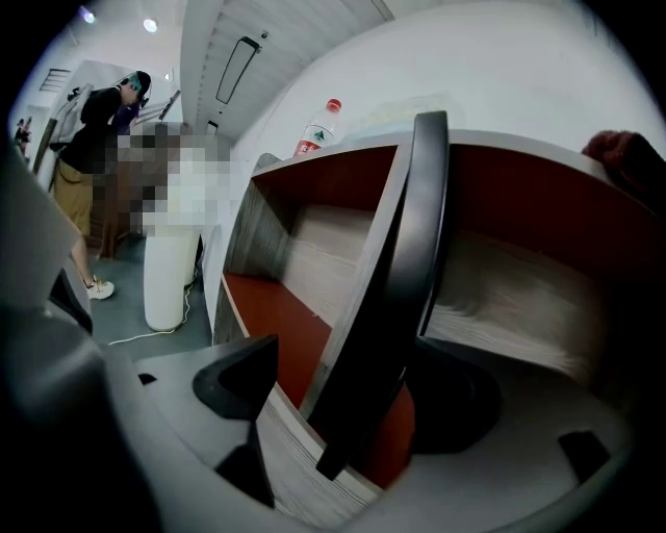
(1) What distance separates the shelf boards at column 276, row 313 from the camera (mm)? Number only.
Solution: 233
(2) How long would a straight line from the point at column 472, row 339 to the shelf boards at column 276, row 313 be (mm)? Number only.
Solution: 265
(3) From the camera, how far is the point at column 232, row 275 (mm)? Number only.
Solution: 299
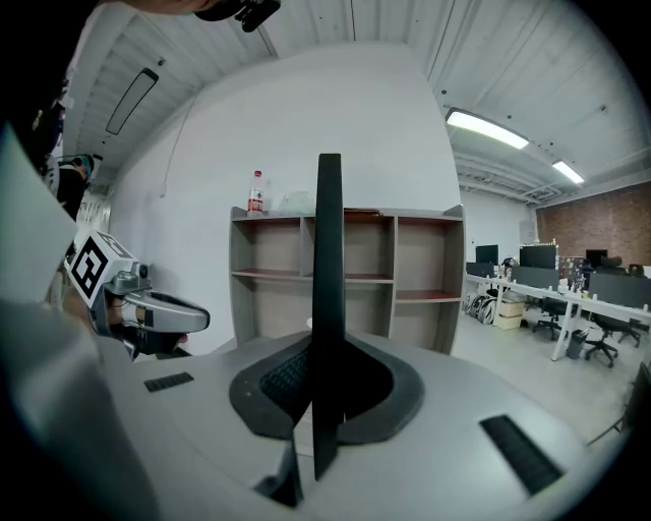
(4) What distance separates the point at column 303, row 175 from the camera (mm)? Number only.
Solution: 650
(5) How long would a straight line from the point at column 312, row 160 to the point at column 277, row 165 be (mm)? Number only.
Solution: 182
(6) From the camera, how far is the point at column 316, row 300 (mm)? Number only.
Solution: 88
